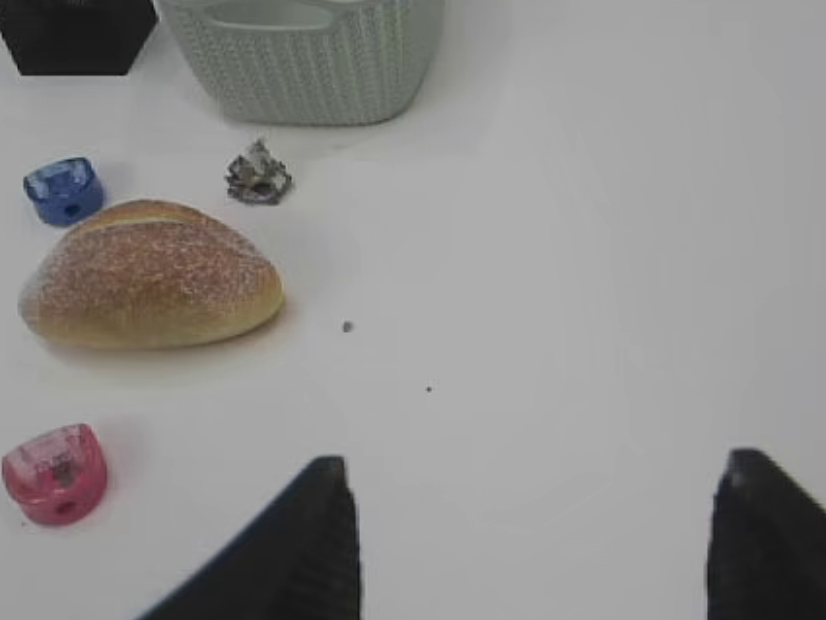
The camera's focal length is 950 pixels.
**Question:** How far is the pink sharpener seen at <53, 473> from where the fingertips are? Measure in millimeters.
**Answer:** Around 345 millimeters to the pink sharpener seen at <53, 473>.

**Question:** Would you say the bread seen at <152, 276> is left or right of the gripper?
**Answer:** Confirmed: left.

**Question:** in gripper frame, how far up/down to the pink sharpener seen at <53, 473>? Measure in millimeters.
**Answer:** In the gripper's frame, the vertical correction needed to align with the pink sharpener seen at <53, 473> is 164 millimeters down.

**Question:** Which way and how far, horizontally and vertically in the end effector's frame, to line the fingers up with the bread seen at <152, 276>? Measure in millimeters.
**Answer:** Aligning the claw with the bread seen at <152, 276> in the end effector's frame takes 161 millimeters left and 100 millimeters down.

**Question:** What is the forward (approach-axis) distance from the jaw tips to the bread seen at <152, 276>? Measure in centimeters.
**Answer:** Still 28.9 centimeters.

